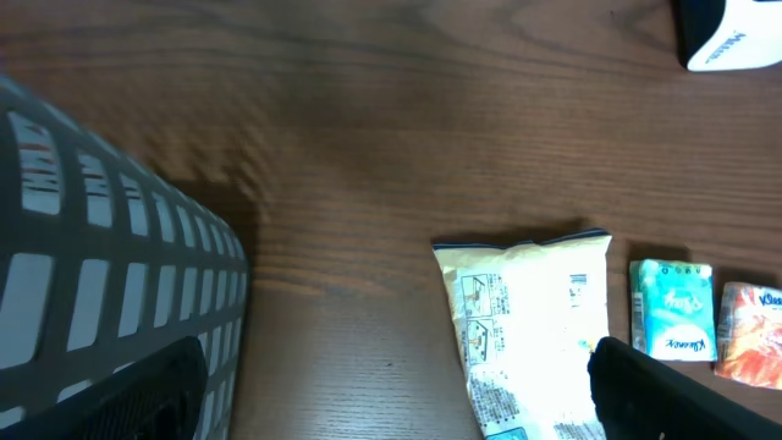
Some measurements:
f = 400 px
Camera-to-packet at (526, 289) range?
a: 14.9 centimeters
b: 54.5 centimeters
c: 28.5 centimeters
c
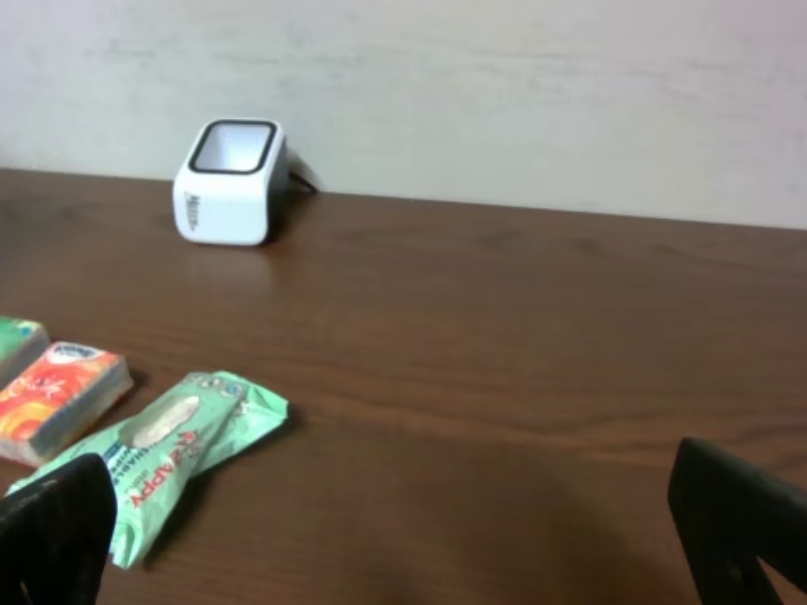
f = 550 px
Camera-to-mint-green packet at (216, 412) range?
a: 46.9 centimeters
b: 75.2 centimeters
c: 29.2 centimeters
d: 18.2 centimeters
c
